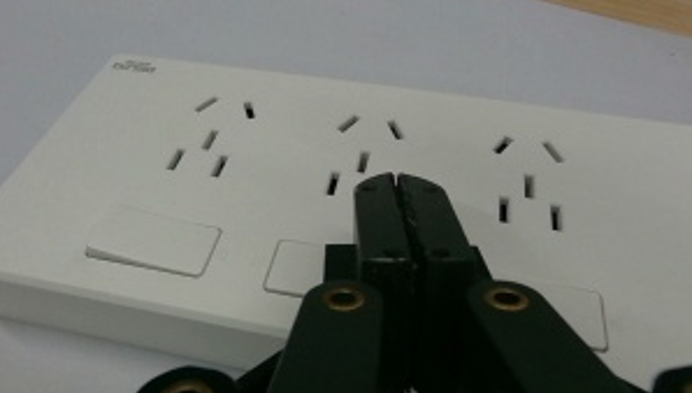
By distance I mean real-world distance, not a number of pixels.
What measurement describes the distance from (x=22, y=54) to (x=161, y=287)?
159 mm

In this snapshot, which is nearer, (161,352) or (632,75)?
(161,352)

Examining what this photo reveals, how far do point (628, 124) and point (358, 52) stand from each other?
0.352 feet

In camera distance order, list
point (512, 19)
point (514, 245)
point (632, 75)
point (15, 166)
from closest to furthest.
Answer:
point (514, 245), point (15, 166), point (632, 75), point (512, 19)

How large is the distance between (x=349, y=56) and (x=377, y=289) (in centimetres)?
14.6

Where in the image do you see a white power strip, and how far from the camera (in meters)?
(460, 163), 0.134 meters

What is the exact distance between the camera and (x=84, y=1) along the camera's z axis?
0.780 feet

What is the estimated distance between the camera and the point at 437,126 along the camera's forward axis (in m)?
0.144

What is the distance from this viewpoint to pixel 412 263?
3.13 inches

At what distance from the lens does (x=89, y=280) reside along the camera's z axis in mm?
114

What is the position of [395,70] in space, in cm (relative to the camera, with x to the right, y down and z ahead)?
(2.0, -5.0, 20.0)

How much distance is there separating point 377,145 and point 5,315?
107 millimetres

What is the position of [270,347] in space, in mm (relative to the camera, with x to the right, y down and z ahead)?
(-16, 33, 110)

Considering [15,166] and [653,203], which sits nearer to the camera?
[653,203]

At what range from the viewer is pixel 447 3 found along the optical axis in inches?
9.10

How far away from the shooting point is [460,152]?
13.7cm

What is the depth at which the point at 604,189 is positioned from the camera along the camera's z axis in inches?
5.04

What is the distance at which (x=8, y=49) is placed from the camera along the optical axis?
214 millimetres
